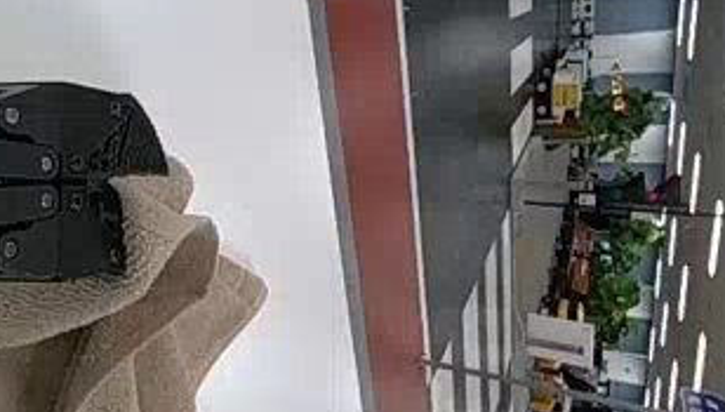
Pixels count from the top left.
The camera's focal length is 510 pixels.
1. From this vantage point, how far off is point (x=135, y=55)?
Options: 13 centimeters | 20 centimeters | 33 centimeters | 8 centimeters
33 centimeters
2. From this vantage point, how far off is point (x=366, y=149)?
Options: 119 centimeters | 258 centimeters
258 centimeters
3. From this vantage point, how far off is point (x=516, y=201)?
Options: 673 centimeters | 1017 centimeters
673 centimeters
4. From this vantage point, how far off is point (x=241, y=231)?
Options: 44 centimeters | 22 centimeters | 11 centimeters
44 centimeters
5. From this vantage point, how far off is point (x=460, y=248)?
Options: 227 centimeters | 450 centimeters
450 centimeters
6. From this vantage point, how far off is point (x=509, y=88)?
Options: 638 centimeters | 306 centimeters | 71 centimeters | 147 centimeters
638 centimeters
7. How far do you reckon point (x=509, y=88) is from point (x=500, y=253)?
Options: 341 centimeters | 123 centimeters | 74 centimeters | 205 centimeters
205 centimeters
